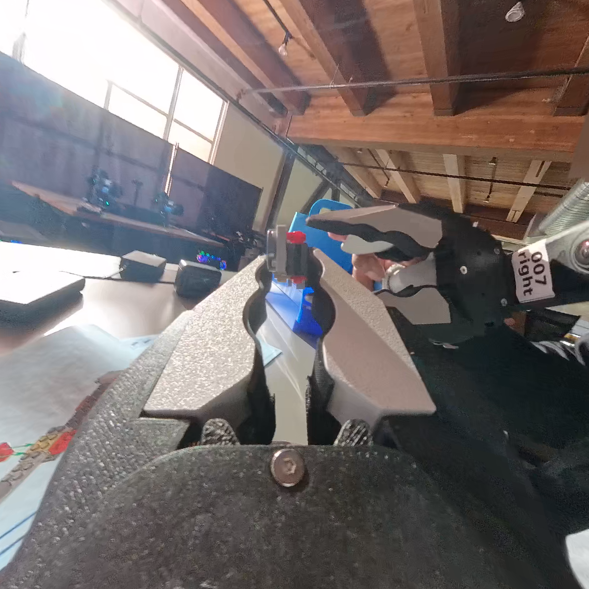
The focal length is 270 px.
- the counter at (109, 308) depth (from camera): 0.36 metres
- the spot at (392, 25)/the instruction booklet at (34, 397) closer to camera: the instruction booklet at (34, 397)
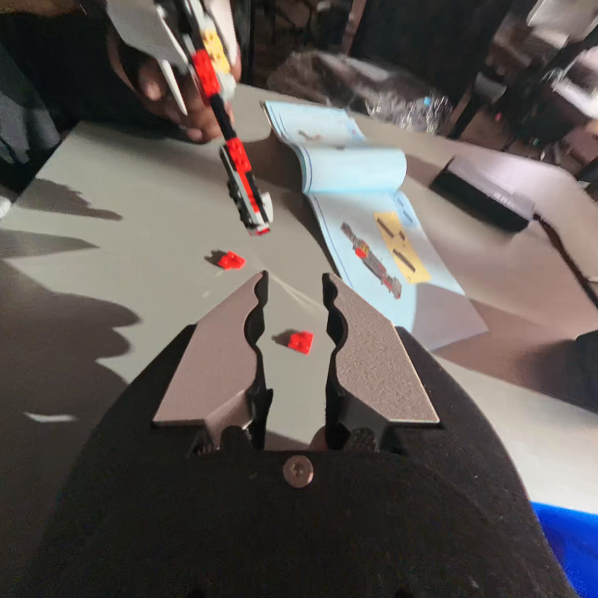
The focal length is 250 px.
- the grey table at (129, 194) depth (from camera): 0.22 metres
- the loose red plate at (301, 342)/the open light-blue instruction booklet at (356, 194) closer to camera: the loose red plate
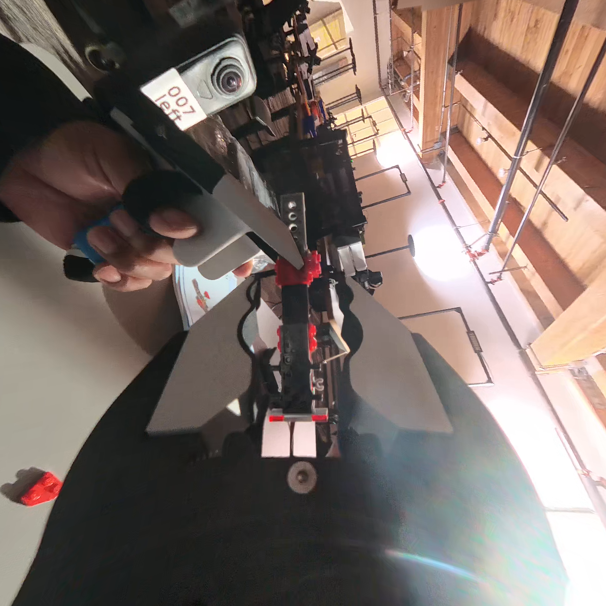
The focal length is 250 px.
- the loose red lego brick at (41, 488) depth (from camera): 0.16 metres
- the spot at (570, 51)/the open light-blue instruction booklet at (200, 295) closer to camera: the open light-blue instruction booklet at (200, 295)
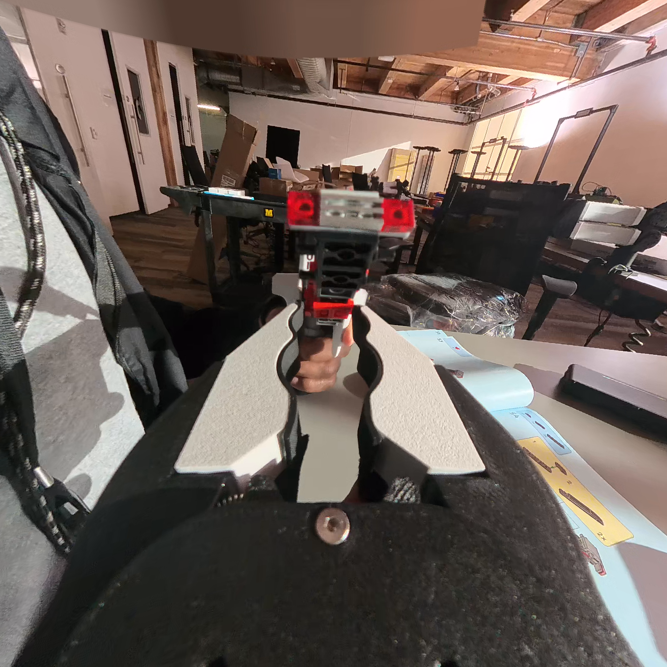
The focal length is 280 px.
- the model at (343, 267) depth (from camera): 0.10 metres
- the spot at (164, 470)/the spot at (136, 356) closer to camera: the spot at (164, 470)
